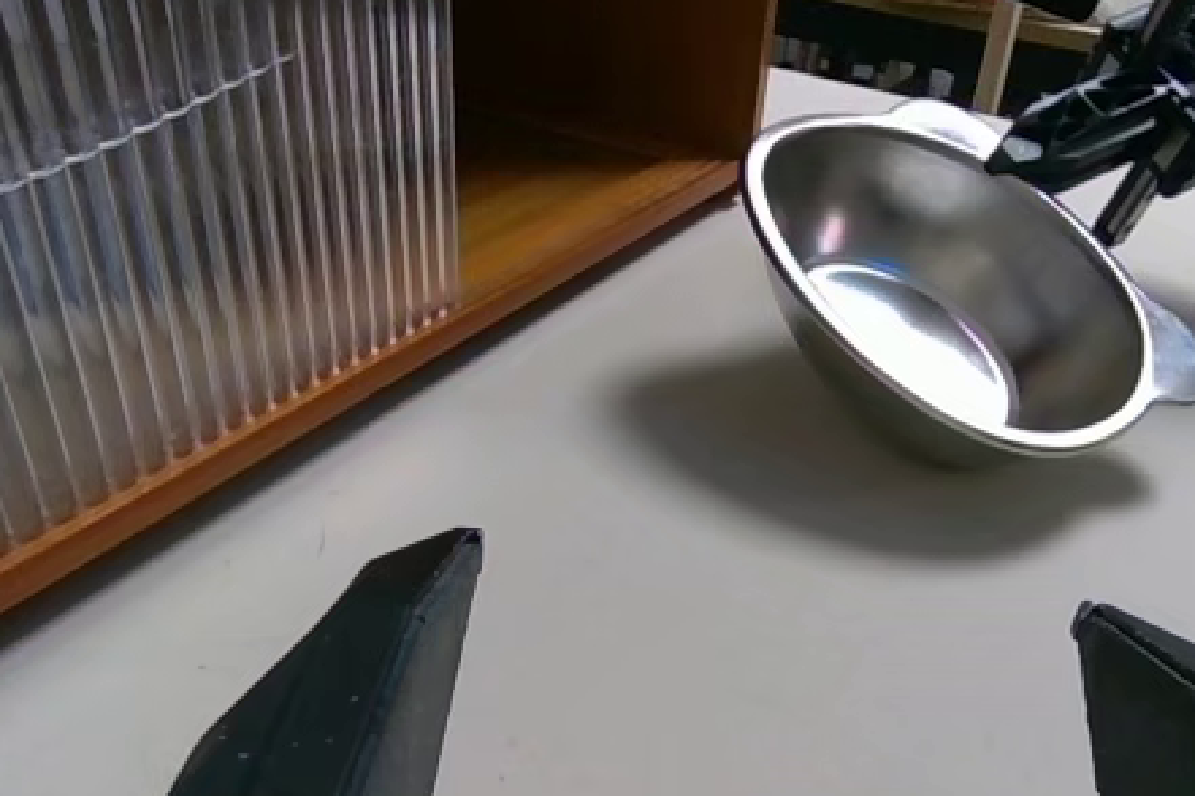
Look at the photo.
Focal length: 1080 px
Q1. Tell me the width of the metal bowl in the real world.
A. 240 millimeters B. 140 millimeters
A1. B.

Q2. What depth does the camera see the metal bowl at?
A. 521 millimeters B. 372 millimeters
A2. B.

